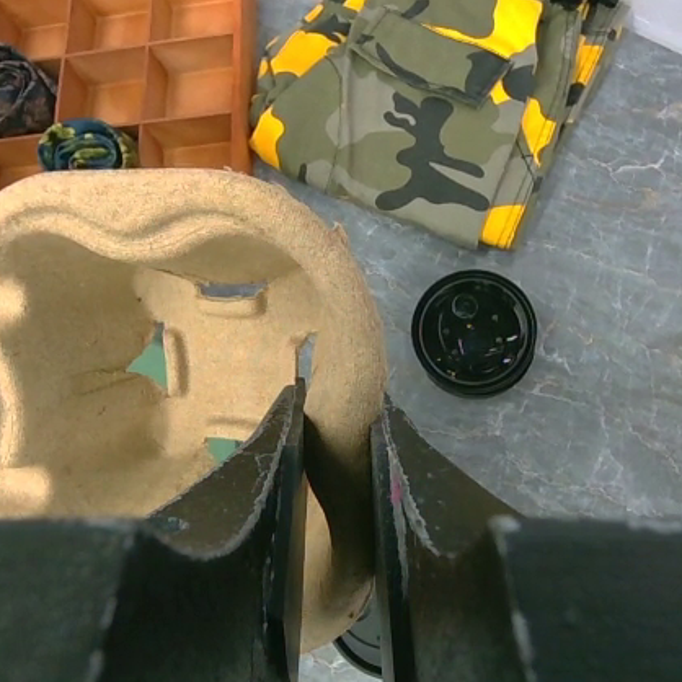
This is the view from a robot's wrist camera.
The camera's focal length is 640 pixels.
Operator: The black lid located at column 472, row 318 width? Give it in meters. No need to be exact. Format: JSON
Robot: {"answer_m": 0.09}
